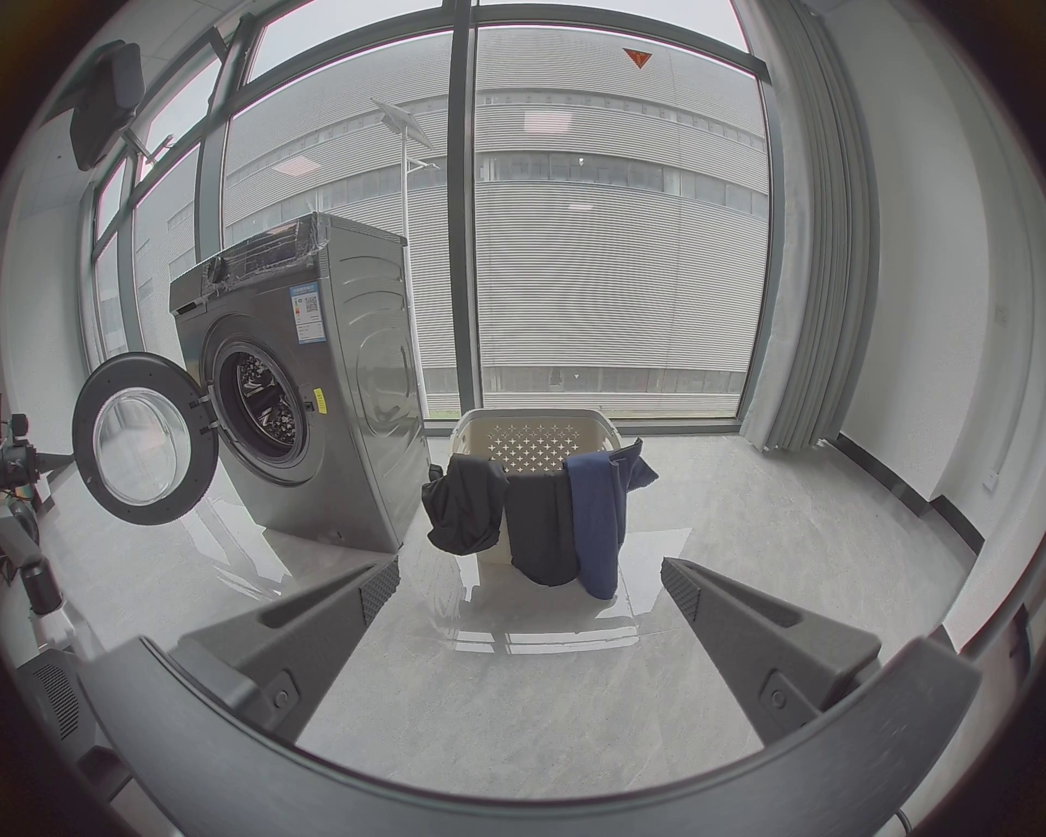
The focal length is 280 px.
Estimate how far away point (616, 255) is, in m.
1.068
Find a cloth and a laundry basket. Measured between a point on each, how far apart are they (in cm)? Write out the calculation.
Cloth: at (463, 504), depth ≈ 54.0 cm
Laundry basket: at (524, 440), depth ≈ 79.9 cm
Difference across the image ≈ 16.3 cm
Depth difference = 79.9 − 54.0 = 25.9 cm
Total distance = √(difference across the image² + depth difference²) = √(16.3² + 25.9²) = 30.6 cm
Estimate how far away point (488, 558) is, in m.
0.694
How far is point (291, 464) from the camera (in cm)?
58.2
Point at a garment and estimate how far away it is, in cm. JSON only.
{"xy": [601, 478], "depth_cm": 52.0}
